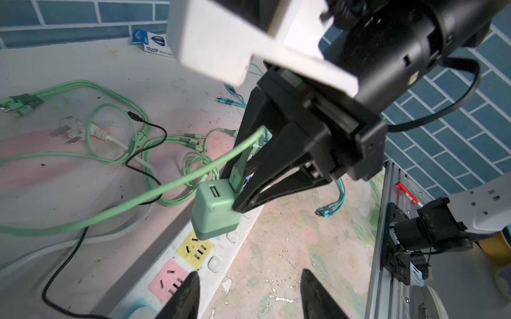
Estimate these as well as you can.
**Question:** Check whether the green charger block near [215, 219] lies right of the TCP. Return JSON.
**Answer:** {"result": false}

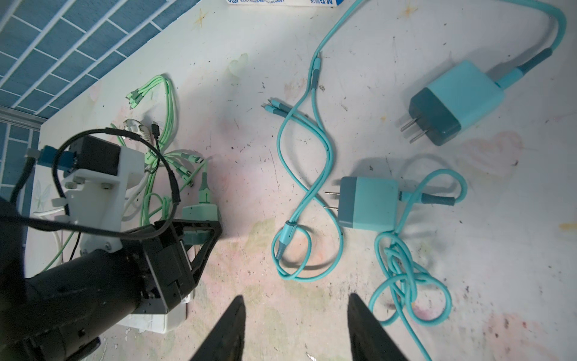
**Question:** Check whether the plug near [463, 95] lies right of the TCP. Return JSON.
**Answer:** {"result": true}

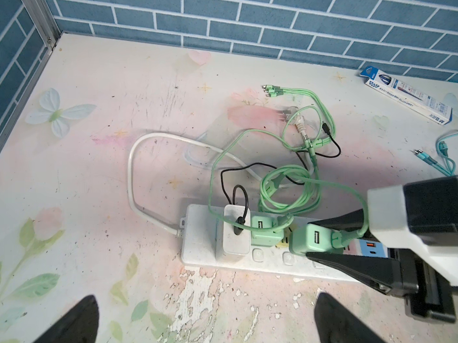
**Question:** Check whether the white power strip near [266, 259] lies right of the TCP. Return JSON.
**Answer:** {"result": true}

